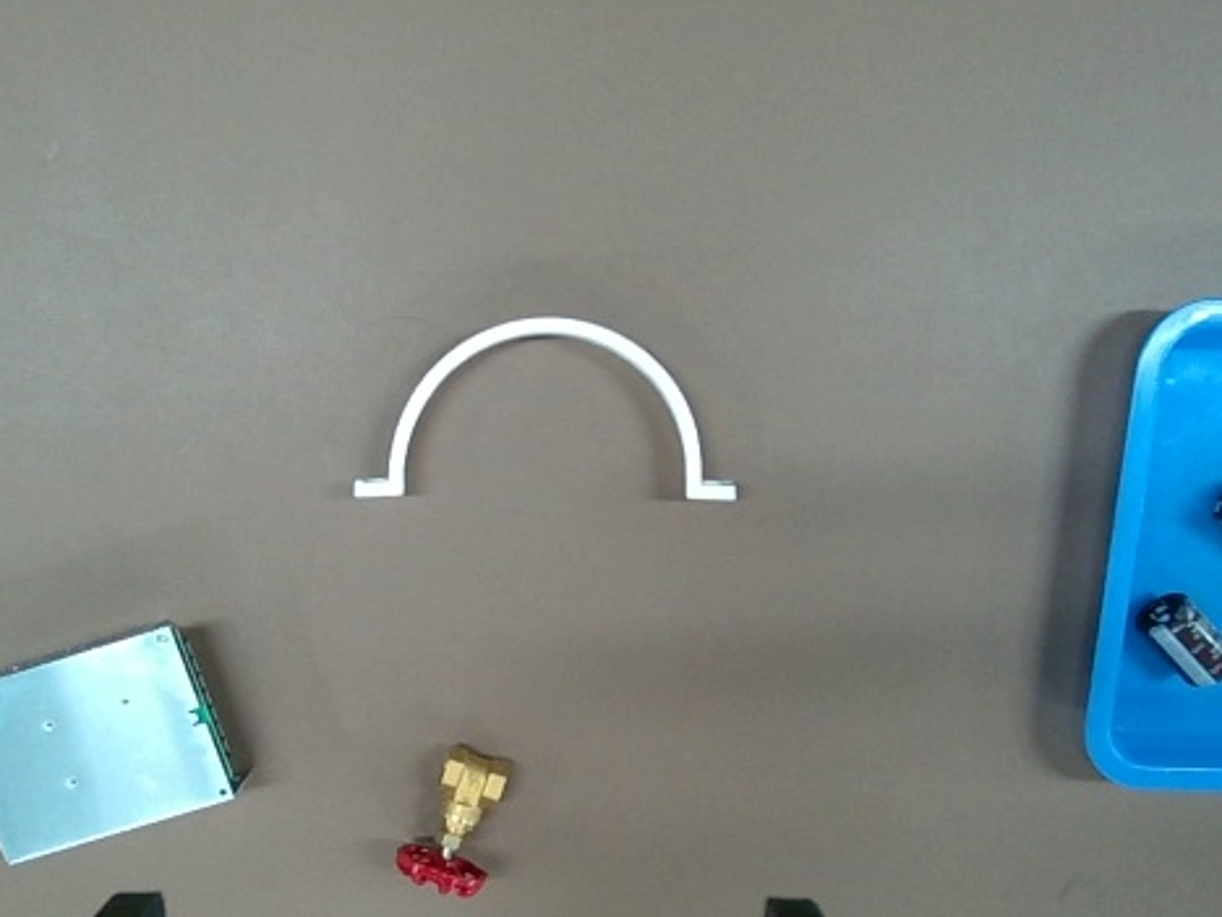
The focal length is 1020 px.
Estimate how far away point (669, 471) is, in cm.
54.8
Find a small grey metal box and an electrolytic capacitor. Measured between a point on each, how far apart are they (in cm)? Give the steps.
Small grey metal box: pixel (87, 743), depth: about 52.6 cm
Electrolytic capacitor: pixel (1173, 623), depth: about 54.3 cm
Difference across the image: about 58.2 cm
Depth difference = 54.3 - 52.6 = 1.7 cm
Total distance = sqrt(difference across the image^2 + depth difference^2) = sqrt(58.2^2 + 1.7^2) = 58.2 cm
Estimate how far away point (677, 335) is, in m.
0.54
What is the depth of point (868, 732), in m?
0.58
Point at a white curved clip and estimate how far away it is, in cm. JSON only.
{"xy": [547, 325], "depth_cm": 50.9}
